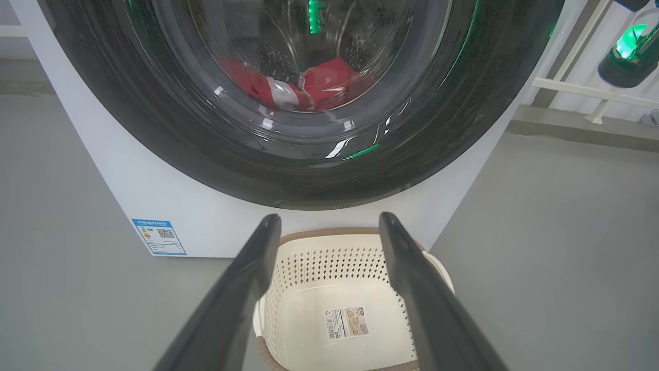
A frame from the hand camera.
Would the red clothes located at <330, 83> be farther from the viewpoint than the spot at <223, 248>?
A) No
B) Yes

A

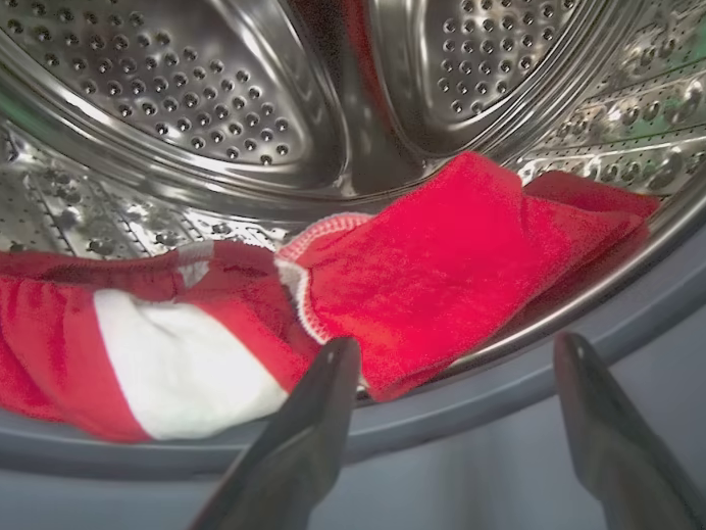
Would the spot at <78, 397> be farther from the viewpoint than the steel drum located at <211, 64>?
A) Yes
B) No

B

